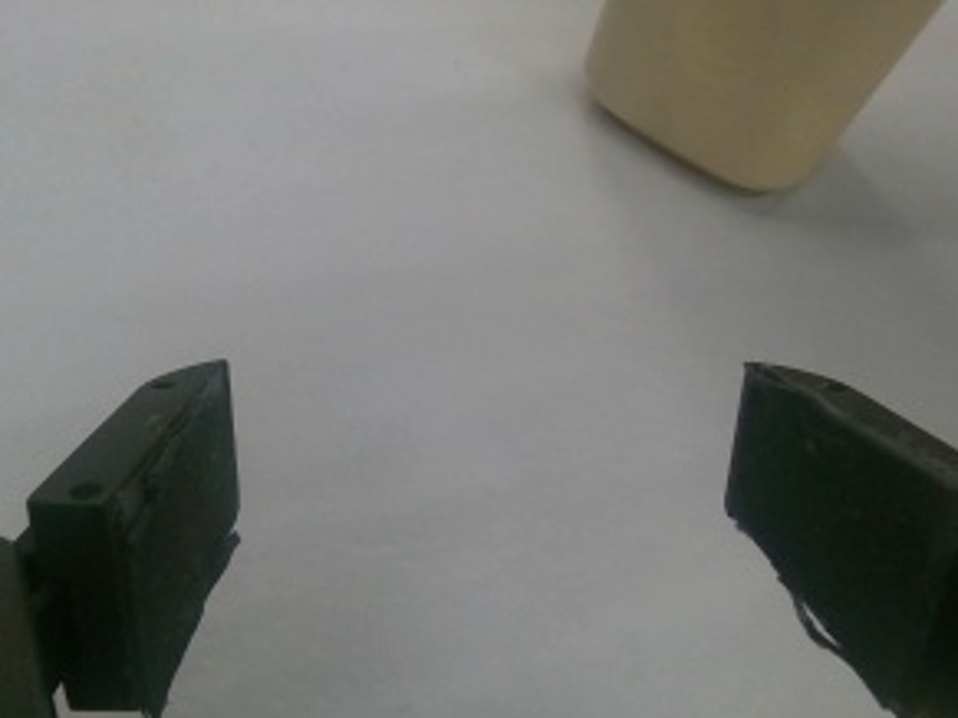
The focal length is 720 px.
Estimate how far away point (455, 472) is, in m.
0.159
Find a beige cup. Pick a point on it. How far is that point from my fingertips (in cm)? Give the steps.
Where the fingertips would meet: pixel (475, 408), depth ≈ 11.2 cm
Beige cup: pixel (739, 77), depth ≈ 20.1 cm
Forward = object depth − fingertip depth = 20.1 − 11.2 = 8.9 cm
Right of the fingertips ≈ 8.3 cm
Down from the fingertips ≈ -9.2 cm
Total distance = √(forward² + right² + down²) = √(8.9² + 8.3² + (-9.2)²) = 15.3 cm
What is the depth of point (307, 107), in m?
0.223
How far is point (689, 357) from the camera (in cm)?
18.9
